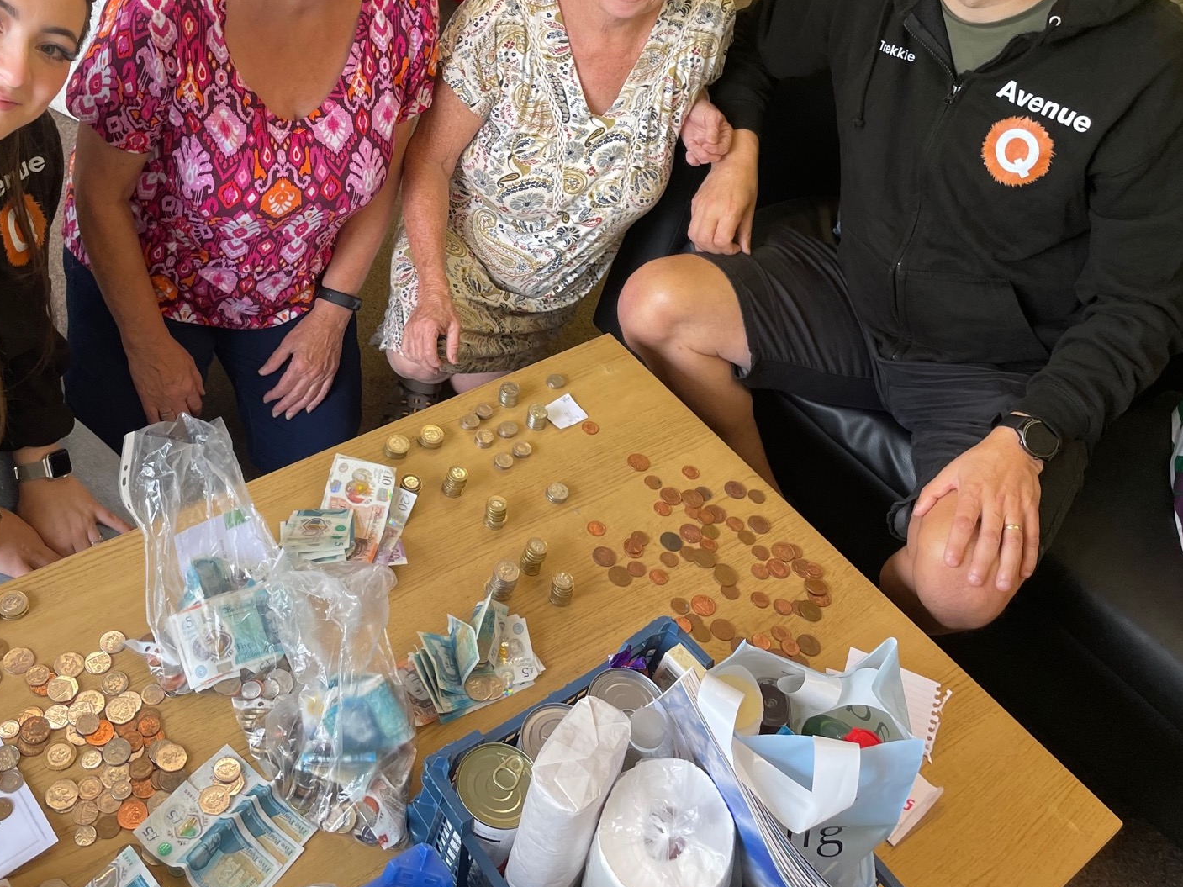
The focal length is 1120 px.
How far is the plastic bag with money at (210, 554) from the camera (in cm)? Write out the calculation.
Opposite edges: (182, 414), (228, 680)
True size ≈ 30.6 cm
Size in pixels = √((228 − 182)² + (680 − 414)²) = 270 px
Distance = focal length × true size / size in pixels = 1120 × 30.6 / 270 = 126.9 cm
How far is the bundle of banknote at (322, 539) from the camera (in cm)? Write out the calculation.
Opposite edges: (280, 535), (354, 535)
True size ≈ 8.6 cm
Size in pixels = 354 − 280 = 74 px
Distance = focal length × true size / size in pixels = 1120 × 8.6 / 74 = 130.2 cm
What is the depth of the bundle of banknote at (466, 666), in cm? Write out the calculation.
Opposite edges: (421, 686), (528, 627)
True size ≈ 13.1 cm
Size in pixels = √((528 − 421)² + (686 − 627)²) = 122 px
Distance = focal length × true size / size in pixels = 1120 × 13.1 / 122 = 120.3 cm
